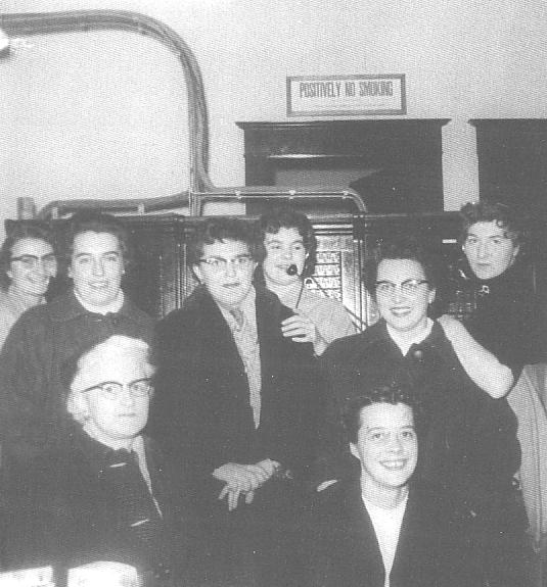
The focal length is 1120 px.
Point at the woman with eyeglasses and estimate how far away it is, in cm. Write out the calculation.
Position in the image: (102, 478)
Edge pixels: (96, 566), (110, 337)
Size in the image = sqrt((110 - 96)^2 + (566 - 337)^2) = 229 px
Real size ≈ 46.9 cm
Distance = focal length * real size / size in the image = 1120 * 46.9 / 229 = 229.4 cm
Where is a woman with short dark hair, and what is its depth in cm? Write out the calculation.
Position in the image: (291, 280)
Edge pixels: (271, 211), (325, 348)
Size in the image = sqrt((325 - 271)^2 + (348 - 211)^2) = 147 px
Real size ≈ 37.9 cm
Distance = focal length * real size / size in the image = 1120 * 37.9 / 147 = 288.8 cm
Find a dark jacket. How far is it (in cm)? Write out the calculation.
Position in the image: (224, 398)
Edge pixels: (195, 292), (257, 461)
Size in the image = sqrt((257 - 195)^2 + (461 - 292)^2) = 180 px
Real size ≈ 43.5 cm
Distance = focal length * real size / size in the image = 1120 * 43.5 / 180 = 270.7 cm
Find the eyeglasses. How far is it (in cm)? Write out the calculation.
Position in the image: (120, 387)
Edge pixels: (80, 392), (152, 387)
Size in the image = sqrt((152 - 80)^2 + (392 - 387)^2) = 72 px
Real size ≈ 15.1 cm
Distance = focal length * real size / size in the image = 1120 * 15.1 / 72 = 234.9 cm
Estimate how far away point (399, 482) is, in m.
2.303
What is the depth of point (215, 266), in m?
2.761
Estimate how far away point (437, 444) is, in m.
2.587
